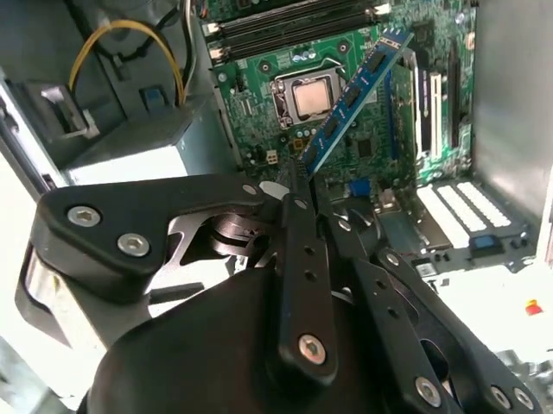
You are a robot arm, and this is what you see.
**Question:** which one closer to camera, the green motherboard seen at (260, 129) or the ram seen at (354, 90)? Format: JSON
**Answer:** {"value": "ram"}

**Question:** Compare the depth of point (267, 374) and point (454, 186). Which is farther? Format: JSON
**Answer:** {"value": "point (454, 186)"}

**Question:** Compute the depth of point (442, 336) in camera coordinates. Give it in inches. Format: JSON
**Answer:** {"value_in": 4}

